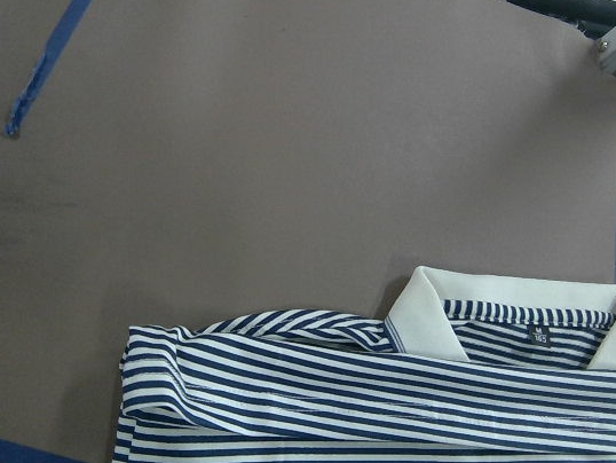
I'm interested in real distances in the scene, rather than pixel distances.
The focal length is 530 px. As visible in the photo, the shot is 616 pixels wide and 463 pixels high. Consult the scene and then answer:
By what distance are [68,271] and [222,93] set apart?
0.140 meters

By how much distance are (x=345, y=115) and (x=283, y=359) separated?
0.543 ft

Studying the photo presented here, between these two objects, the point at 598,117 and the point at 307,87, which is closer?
the point at 307,87

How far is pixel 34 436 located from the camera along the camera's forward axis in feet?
0.806

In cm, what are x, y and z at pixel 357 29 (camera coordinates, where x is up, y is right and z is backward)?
(14.4, 3.5, -37.8)

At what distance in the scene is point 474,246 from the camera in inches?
13.76

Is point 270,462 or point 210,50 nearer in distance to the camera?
point 270,462

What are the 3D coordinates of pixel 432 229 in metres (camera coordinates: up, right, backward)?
(0.001, 0.080, -0.344)

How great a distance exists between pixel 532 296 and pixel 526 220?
0.179ft

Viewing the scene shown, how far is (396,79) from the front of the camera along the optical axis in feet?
1.226

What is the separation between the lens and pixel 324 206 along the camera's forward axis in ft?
1.072

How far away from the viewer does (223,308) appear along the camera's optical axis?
0.289 m

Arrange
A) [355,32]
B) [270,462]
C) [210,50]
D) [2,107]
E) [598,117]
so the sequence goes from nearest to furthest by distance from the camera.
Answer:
[270,462], [2,107], [210,50], [355,32], [598,117]

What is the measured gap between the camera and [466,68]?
39.6cm

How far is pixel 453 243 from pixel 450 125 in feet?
0.286

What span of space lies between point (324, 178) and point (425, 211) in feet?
0.231

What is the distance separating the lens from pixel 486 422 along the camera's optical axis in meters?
0.304

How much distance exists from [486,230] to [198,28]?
0.230 metres

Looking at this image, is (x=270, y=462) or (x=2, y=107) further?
(x=2, y=107)

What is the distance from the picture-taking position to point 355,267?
1.052 feet

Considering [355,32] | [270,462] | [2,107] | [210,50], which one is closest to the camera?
[270,462]

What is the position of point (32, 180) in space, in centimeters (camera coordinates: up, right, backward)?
(2.7, -14.6, -28.2)

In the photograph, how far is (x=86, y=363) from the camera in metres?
0.262
